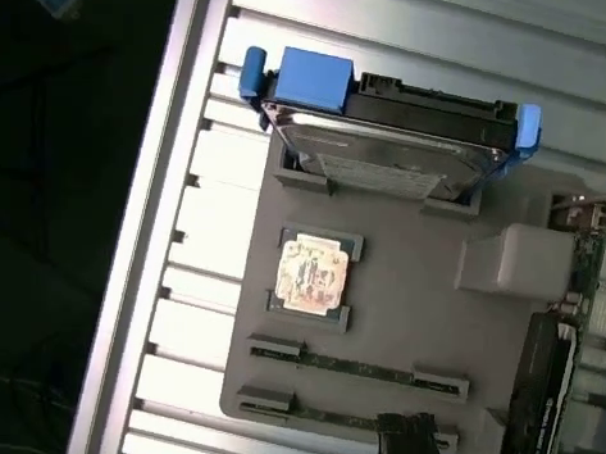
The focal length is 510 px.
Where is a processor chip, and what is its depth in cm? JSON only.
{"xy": [311, 271], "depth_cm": 32.5}
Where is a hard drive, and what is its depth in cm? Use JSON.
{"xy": [381, 135], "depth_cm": 19.7}
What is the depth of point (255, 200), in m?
0.35
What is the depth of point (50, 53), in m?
1.15
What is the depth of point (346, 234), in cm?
32.8
